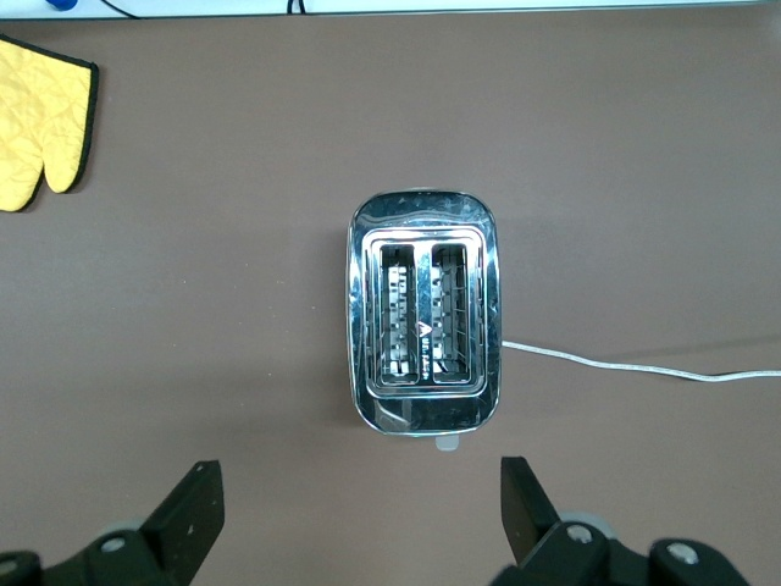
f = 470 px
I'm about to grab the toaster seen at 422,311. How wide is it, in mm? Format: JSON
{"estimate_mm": 153}
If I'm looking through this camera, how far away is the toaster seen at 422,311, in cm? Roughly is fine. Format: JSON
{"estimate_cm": 47}
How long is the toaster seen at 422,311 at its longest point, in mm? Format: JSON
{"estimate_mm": 247}
